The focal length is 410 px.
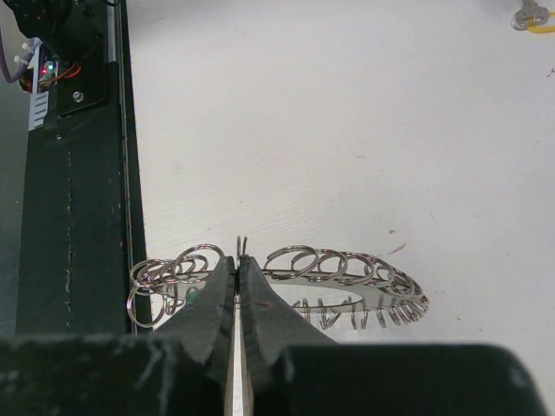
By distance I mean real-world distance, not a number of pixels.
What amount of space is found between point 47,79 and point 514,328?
0.58 metres

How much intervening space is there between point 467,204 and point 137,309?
313 millimetres

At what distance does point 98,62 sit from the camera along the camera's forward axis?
19.71 inches

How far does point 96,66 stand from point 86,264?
259 millimetres

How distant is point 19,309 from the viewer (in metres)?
0.40

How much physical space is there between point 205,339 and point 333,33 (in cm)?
44.0

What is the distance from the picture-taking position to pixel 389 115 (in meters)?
0.40

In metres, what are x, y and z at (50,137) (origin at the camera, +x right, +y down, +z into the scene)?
(-0.282, -0.087, 0.479)

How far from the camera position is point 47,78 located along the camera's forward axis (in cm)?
51.3

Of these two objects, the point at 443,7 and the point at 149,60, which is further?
the point at 149,60

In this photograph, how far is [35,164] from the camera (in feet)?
1.54

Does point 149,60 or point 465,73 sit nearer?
point 465,73

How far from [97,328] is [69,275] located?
6.9 centimetres

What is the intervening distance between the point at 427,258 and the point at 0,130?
534 mm

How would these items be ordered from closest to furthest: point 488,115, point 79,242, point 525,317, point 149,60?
point 525,317 < point 488,115 < point 79,242 < point 149,60

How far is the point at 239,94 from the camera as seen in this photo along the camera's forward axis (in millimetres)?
447

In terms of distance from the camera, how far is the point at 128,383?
1.17 inches

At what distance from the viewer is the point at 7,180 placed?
0.47 meters

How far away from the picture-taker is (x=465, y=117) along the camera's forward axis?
1.270ft

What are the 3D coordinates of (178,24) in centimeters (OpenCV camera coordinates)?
(-12.5, -23.1, 50.5)

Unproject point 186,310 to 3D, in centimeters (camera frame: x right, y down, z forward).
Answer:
(-2.1, 2.4, 9.2)

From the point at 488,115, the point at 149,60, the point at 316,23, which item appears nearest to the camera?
the point at 488,115

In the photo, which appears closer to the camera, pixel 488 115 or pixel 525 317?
pixel 525 317
